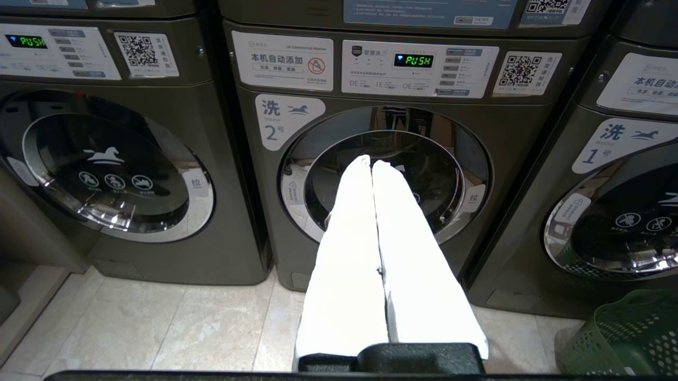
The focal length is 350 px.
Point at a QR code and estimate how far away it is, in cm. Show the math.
Pixel: (137, 44)
Opposite edges: (137, 65), (139, 36)
Apparent size = √((139 - 137)² + (65 - 36)²) = 29 px
Actual size ≈ 5.7 cm
Distance = focal length · actual size / apparent size = 350 · 5.7 / 29 = 68.8 cm
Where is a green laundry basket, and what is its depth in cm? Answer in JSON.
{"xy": [625, 343], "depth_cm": 118.3}
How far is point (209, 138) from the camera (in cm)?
82.4
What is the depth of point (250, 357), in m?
1.164
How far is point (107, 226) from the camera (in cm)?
105.7
